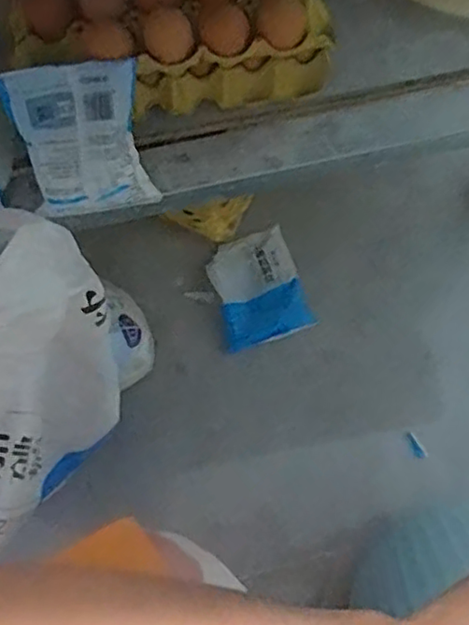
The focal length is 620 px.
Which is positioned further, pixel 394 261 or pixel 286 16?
pixel 394 261

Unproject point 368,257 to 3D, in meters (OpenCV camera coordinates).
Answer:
(0.174, -0.071, 0.801)

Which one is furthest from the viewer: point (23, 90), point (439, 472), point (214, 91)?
point (439, 472)

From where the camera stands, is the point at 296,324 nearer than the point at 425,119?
No

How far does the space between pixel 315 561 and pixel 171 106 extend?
1.710 feet

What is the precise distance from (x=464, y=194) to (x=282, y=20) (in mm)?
401

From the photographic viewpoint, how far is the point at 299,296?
768mm

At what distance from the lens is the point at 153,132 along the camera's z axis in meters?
0.61

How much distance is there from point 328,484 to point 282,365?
0.500 feet

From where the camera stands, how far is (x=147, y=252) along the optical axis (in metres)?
0.83

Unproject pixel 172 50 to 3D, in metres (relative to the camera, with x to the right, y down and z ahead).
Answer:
(-0.053, -0.222, 0.524)

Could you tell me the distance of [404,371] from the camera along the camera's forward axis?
0.78 metres

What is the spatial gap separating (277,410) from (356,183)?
31.1cm

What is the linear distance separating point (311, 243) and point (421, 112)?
0.23 m

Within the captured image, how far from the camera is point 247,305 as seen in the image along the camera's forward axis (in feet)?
2.56

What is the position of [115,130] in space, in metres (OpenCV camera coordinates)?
(-0.102, -0.156, 0.529)

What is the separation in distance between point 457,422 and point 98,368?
46.8 centimetres

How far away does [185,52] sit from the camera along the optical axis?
52.7cm

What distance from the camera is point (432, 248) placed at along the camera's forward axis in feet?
2.64

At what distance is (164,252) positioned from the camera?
2.714 feet

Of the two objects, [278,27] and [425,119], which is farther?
[425,119]

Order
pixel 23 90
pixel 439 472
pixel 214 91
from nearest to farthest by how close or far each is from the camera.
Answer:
pixel 23 90
pixel 214 91
pixel 439 472

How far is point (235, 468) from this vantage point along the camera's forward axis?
766mm
